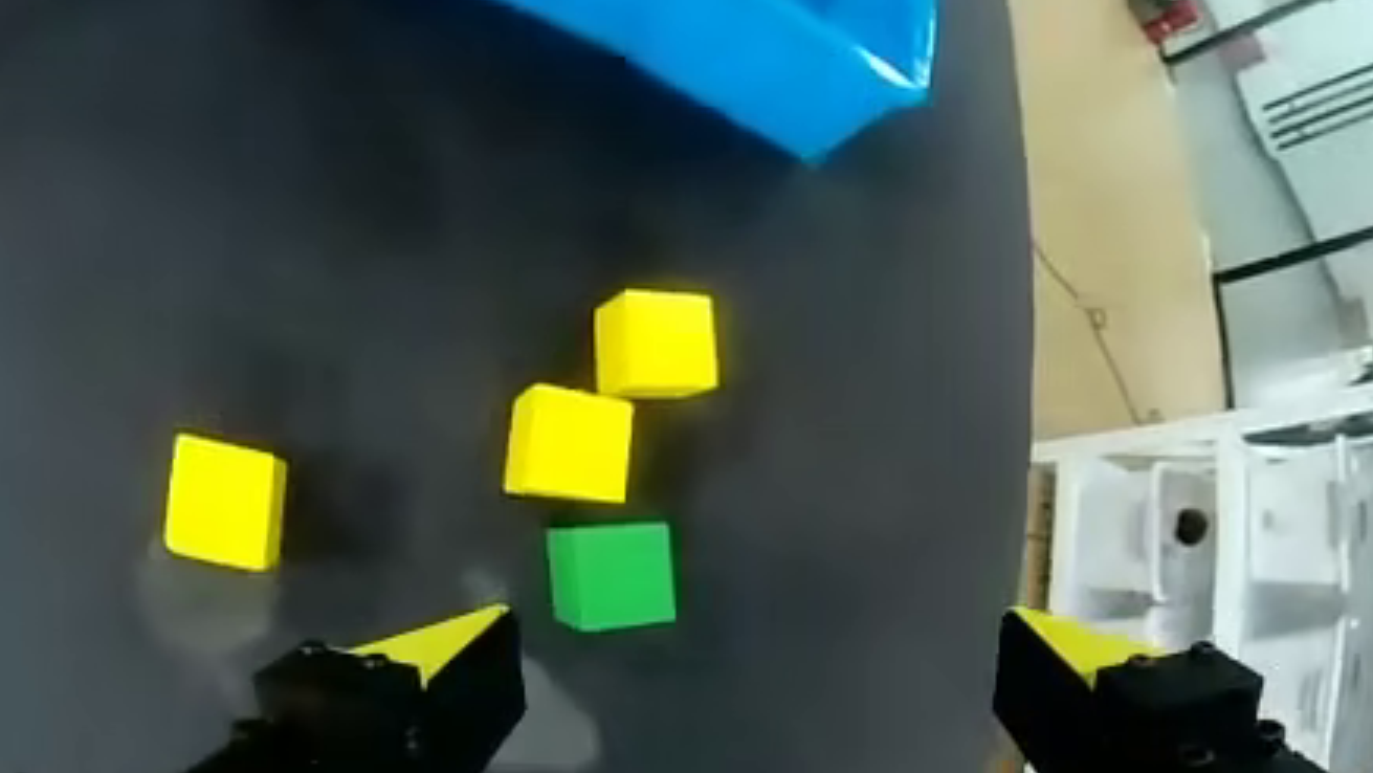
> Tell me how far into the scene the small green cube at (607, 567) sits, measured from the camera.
17.8 cm
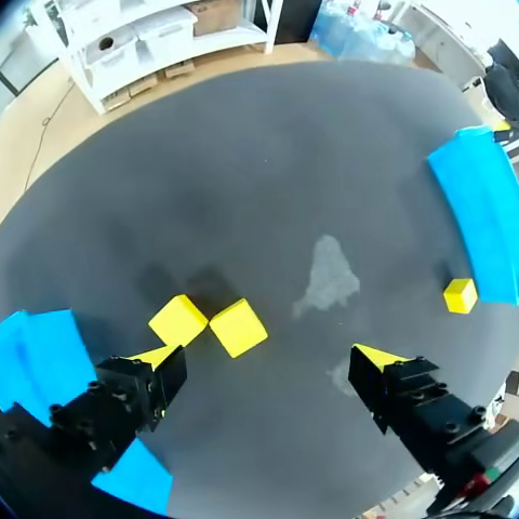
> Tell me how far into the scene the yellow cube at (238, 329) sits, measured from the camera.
15.1 cm
